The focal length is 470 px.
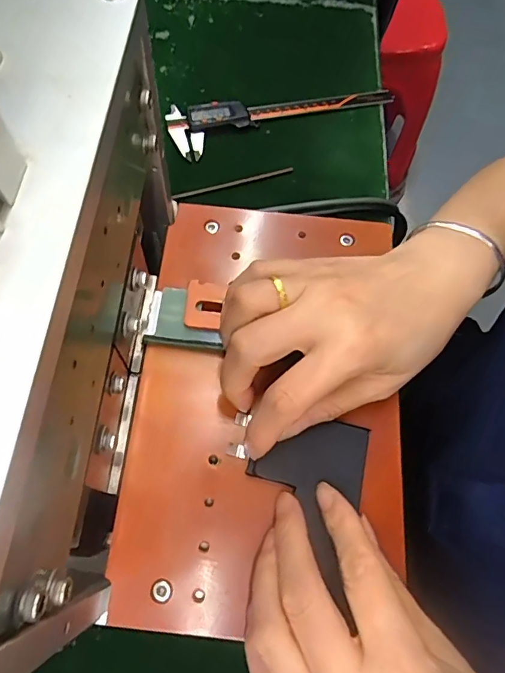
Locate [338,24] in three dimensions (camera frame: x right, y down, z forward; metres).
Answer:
(0.099, -0.357, 0.530)

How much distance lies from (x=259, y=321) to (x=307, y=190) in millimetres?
263

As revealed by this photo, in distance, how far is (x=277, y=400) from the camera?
0.687ft

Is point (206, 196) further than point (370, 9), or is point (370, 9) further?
point (370, 9)

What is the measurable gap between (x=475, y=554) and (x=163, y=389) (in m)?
0.17

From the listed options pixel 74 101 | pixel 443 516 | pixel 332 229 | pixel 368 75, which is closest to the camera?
pixel 74 101

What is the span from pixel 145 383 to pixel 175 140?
29.4 cm

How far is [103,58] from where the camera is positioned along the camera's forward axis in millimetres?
154

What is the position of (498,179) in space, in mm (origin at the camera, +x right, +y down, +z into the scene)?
(166, -107, 323)

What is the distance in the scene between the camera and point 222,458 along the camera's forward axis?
24.0 cm

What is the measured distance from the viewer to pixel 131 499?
0.23 m

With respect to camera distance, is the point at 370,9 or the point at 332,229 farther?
the point at 370,9

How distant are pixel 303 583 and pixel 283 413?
0.07 m

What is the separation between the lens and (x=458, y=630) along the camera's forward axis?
216mm

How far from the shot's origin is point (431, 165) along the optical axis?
245.3 centimetres

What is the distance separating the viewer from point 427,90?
104.9cm

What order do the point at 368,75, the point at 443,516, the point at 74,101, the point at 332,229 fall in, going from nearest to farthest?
the point at 74,101, the point at 443,516, the point at 332,229, the point at 368,75

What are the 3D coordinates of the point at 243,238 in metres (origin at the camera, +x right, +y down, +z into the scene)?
(-0.006, -0.061, 0.288)

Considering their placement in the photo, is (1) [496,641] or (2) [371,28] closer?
(1) [496,641]

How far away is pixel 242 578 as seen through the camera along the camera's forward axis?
22.3 centimetres

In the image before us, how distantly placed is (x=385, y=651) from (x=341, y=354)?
109mm

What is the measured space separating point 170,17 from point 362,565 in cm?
56.6

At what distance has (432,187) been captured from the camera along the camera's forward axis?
2531 mm
